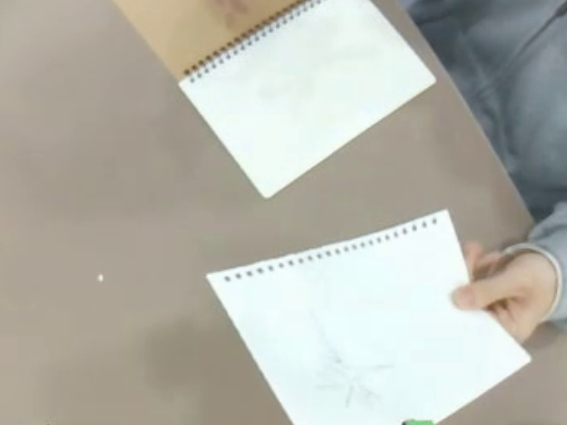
Q1. Which of the point at x=85, y=125 or the sheet near x=365, y=339 is the shorter distance from the camera?
A1. The sheet near x=365, y=339.

Q2. What's the depth of the point at x=554, y=398 in this frame in centimeters?
A2. About 52.0 centimetres.

Q3. What is the distance between the camera and the point at x=314, y=129 in centimeters?
A3. About 55.9 centimetres.

Q4. Tell me how far into the scene the point at x=445, y=193 sits, measured from the camera. (in centimeters)
A4. About 55.4 centimetres.

Q5. Please verify whether the lens is less than 100 centimetres from the point at x=8, y=120.
A5. Yes.

Q6. Measure the straight-line distance from the point at x=321, y=234 to the sheet near x=365, y=339. (in centimeters)
A6. About 18.6 centimetres.

Q7. the depth at the point at x=180, y=327 in centimeters?
A7. About 51.8 centimetres.

